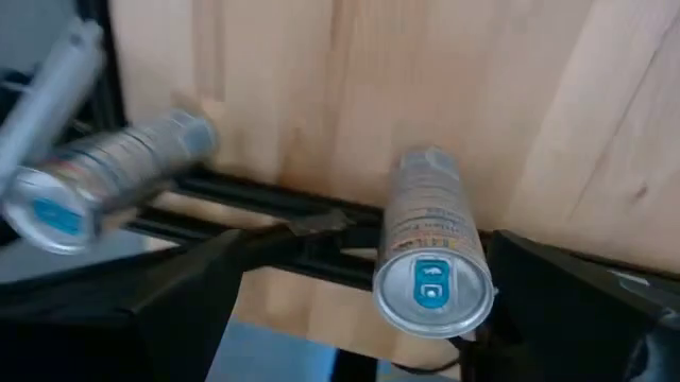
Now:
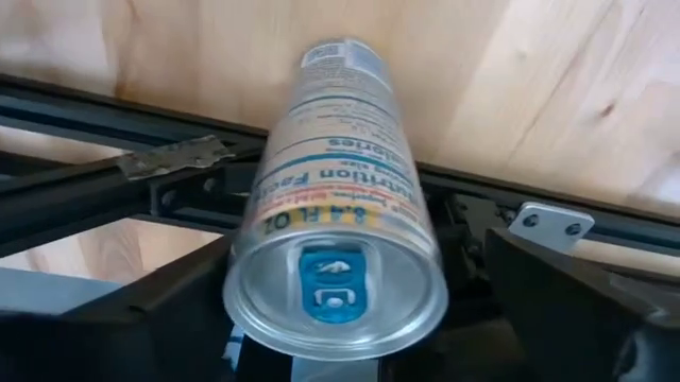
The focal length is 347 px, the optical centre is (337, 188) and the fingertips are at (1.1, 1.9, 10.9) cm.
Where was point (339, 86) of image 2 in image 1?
[428, 179]
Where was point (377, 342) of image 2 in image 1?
[454, 326]
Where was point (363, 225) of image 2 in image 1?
[448, 247]
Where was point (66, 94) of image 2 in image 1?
[251, 184]
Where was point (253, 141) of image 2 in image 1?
[363, 213]
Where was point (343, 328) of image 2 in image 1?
[435, 315]
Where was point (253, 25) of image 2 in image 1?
[368, 140]
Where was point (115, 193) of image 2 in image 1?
[285, 244]
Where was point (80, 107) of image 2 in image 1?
[257, 191]
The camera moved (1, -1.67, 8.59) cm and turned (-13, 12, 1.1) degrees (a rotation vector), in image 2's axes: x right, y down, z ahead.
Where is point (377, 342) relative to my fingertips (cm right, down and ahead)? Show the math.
Same point in image 1: (454, 326)
Lens distortion: small
With the camera's turn undone = (454, 326) rotated by (13, -12, -1.1) degrees = (374, 235)
Parallax in y = 235 - 342 = -107 px
Pixels from centre = 235 - 188 = 47 px
Depth = (focal length * move down - pixels from centre * move ahead) / parallax = (347 * (-1.67) - 47 * 8.59) / (-107) = (-579.49 - 403.73) / (-107) = -983.22 / (-107) = 9.2 cm
Right of the camera = (x - centre x) * depth / focal length = (377 - 337) * 9.2 / 347 = 1.1 cm
Down from the camera = (y - centre y) * depth / focal length = (342 - 188) * 9.2 / 347 = 4.1 cm
From the fingertips = (right, down, depth) - fingertips = (1.1, 4.1, 9.2) - (1.1, 1.9, 10.9) = (0.0, 2.2, -1.7) cm
If I closed now, would that point be between the fingertips? maybe
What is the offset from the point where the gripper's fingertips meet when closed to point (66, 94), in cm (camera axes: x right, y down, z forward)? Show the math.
Same point in image 1: (251, 184)
Lens distortion: small
With the camera's turn undone = (251, 184) rotated by (13, -12, -1.1) degrees = (163, 102)
Parallax in x = 163 - 66 = 97 px
Pixels from centre = 163 - 337 = -174 px
Depth = (focal length * move right - pixels from centre * move ahead) / parallax = (347 * 1 - (-174) * 8.59) / 97 = (347 - (-1494.66)) / 97 = 1841.66 / 97 = 19.0 cm
Right of the camera ≈ -15.0 cm
Down from the camera ≈ -5.2 cm
From the fingertips = (right, down, depth) - fingertips = (-15.0, -5.2, 19.0) - (1.1, 1.9, 10.9) = (-16.1, -7.1, 8.1) cm
If I closed now, would that point be between the fingertips? no
